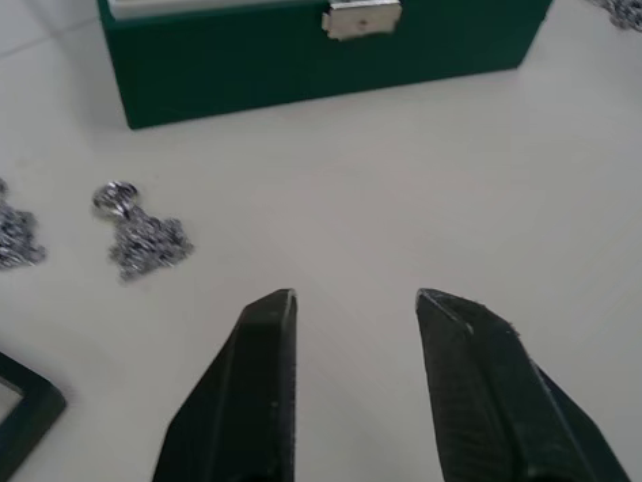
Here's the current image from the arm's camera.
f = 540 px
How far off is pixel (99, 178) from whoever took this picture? Somewhere near 24.3 centimeters.
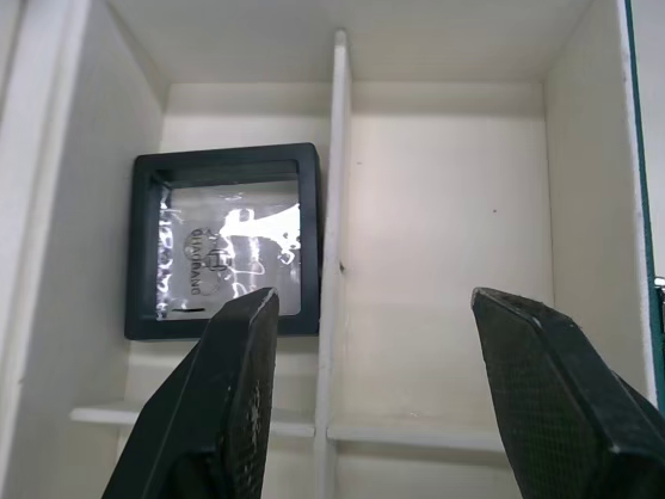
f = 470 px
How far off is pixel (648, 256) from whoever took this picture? Somewhere near 11.6 centimeters.
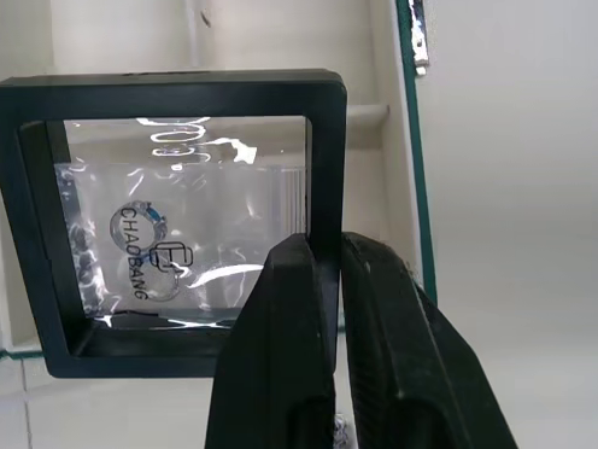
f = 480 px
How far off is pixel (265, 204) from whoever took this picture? Somewhere near 10.7 centimeters.
